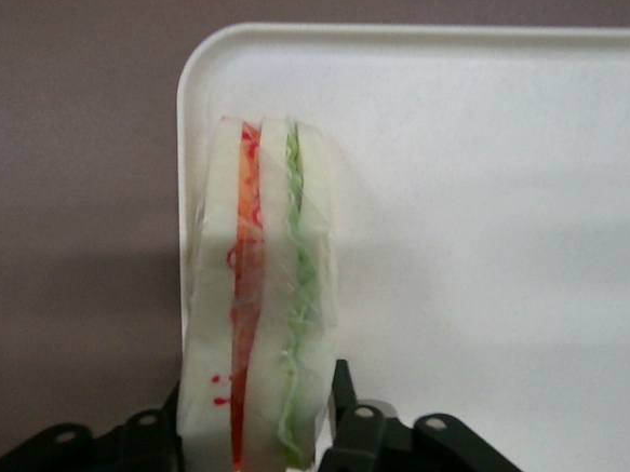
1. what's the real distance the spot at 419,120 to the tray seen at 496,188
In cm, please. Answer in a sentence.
The distance is about 4.9 centimetres.
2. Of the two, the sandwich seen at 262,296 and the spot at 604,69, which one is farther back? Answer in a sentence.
The spot at 604,69 is deeper.
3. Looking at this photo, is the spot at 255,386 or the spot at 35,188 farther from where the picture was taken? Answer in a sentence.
The spot at 35,188 is the more distant one.
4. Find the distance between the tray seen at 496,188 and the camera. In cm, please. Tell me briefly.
Around 19.5 centimetres.
